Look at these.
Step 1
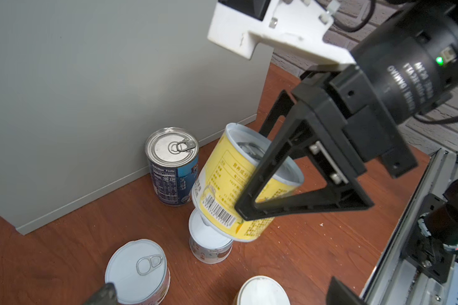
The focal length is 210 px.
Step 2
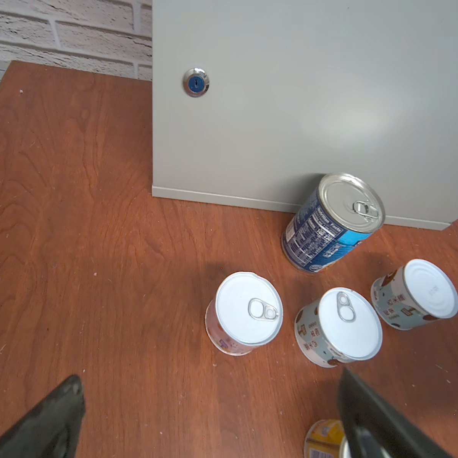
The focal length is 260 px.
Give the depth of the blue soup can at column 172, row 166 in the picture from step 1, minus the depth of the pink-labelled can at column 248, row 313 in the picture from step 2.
4.7 cm
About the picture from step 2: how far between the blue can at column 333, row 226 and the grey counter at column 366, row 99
13.0 cm
